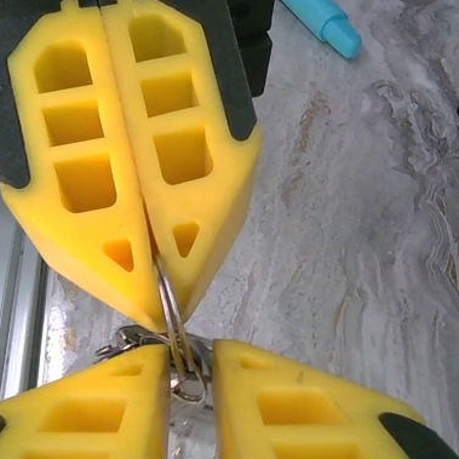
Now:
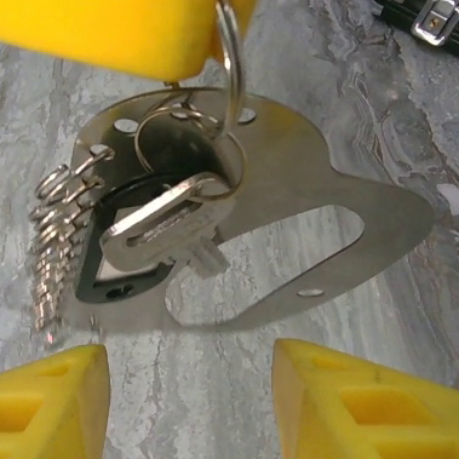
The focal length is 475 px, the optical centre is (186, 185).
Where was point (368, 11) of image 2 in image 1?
[453, 123]
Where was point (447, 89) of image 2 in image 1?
out of view
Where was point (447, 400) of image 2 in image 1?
on the gripper
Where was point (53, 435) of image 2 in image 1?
on the gripper
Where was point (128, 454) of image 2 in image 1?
out of view
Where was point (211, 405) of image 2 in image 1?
out of view
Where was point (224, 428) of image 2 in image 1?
out of view
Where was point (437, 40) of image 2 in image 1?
out of view
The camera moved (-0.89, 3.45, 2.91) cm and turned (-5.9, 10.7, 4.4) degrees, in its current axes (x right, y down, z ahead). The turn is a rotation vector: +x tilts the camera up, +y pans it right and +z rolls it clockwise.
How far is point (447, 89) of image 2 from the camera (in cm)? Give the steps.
Match in image 1: out of view, so can't triangulate
Depth by eye: about 33.2 cm
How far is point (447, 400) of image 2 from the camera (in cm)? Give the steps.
Match in image 1: it moves with the camera, so can't triangulate
Depth by eye: about 6.6 cm
